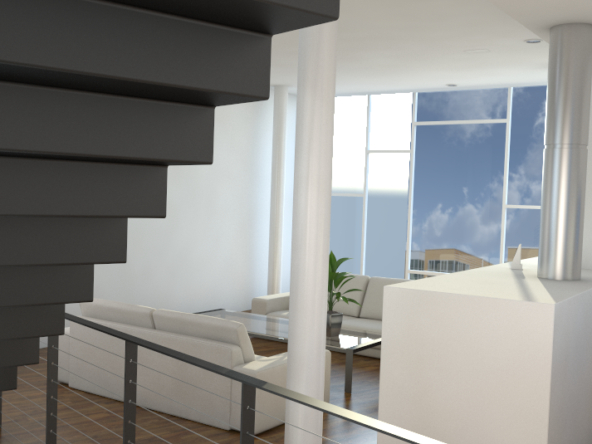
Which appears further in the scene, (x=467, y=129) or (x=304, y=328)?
(x=467, y=129)

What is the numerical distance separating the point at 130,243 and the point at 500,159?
3818 millimetres

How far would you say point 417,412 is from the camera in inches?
132

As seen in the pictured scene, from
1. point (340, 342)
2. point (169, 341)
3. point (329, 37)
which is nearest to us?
point (329, 37)

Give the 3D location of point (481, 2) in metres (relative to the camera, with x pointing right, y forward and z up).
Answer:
(1.07, 4.38, 1.28)

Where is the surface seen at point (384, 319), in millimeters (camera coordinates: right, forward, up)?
(404, 3427, -449)

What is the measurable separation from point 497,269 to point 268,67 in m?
2.99

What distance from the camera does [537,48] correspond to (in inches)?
222

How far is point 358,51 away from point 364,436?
10.4 ft

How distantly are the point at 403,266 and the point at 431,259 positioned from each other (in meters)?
0.34

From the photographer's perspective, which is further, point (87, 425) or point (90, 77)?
point (87, 425)

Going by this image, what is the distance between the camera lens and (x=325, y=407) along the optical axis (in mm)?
1875

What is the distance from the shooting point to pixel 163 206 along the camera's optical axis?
90.3 inches

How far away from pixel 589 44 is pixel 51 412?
10.7 ft

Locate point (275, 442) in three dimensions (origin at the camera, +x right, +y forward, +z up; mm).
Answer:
(-105, 3696, -1112)

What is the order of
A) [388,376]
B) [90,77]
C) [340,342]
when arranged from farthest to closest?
1. [340,342]
2. [388,376]
3. [90,77]

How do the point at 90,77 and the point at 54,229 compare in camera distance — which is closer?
the point at 90,77

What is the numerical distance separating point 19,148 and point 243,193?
19.7 ft

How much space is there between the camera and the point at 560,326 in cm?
314

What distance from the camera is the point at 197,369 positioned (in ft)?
12.9

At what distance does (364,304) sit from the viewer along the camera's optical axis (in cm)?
637

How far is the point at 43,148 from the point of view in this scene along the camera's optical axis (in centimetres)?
177

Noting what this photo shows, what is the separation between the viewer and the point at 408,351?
3.36 meters
